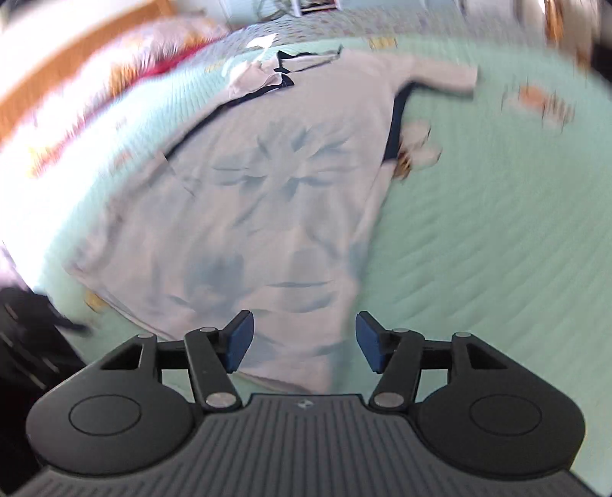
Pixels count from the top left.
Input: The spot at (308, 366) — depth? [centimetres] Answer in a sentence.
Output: In camera coordinates, the spot at (308, 366) has a depth of 17.1 cm.
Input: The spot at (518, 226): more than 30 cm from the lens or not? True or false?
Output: false
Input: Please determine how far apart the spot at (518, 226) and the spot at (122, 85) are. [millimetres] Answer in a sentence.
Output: The Euclidean distance from the spot at (518, 226) to the spot at (122, 85) measures 1476 mm.
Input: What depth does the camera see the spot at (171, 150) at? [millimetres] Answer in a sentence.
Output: The camera is separated from the spot at (171, 150) by 429 mm.
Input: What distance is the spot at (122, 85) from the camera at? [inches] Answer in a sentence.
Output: From the lens, the spot at (122, 85) is about 37.1 in away.
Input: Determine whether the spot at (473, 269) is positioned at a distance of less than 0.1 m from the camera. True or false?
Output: false
